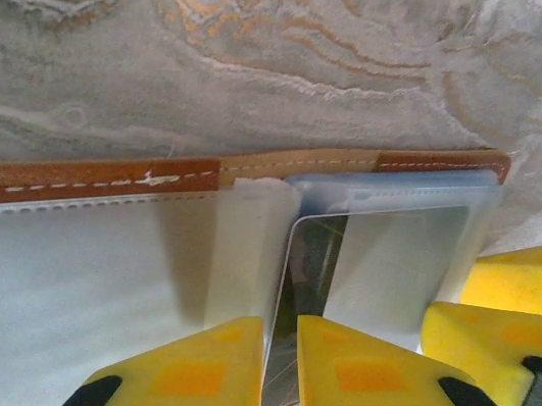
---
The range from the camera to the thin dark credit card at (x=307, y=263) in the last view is 9.2 cm.
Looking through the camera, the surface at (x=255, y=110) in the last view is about 8.1 cm away.
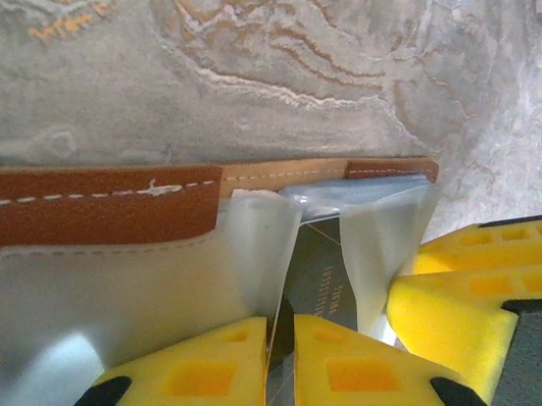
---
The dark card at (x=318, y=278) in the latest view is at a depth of 9.4 cm.
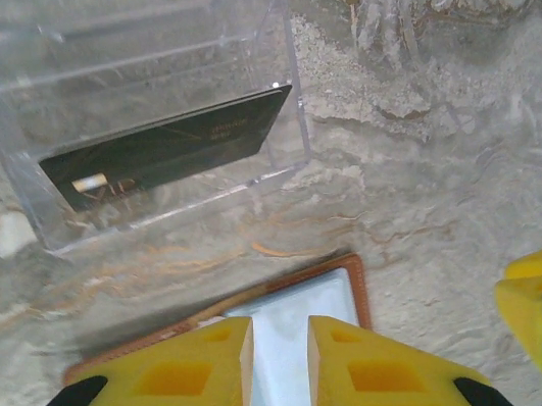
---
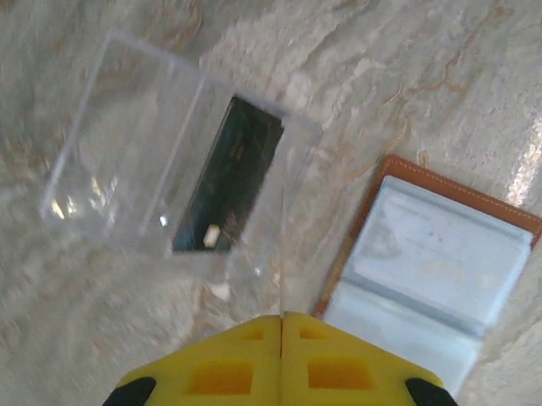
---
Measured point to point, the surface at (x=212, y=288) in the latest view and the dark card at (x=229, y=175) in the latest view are 8.6 cm apart.
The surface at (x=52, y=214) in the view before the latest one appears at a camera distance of 17.1 cm.
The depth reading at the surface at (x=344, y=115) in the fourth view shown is 24.8 cm.
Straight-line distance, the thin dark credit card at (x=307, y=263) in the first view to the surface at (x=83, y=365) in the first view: 5.1 cm.
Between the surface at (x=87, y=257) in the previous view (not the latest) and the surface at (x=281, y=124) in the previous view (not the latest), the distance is 11.2 cm.
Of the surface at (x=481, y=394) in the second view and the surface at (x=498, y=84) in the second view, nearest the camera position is the surface at (x=481, y=394) in the second view.
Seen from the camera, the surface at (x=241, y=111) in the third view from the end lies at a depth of 7.4 cm.
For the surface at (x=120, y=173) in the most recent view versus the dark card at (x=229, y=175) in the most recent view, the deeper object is the surface at (x=120, y=173) in the most recent view.
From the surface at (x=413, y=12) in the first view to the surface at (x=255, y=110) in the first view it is 4.3 cm.
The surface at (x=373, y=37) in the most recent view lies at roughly 24.1 cm from the camera.
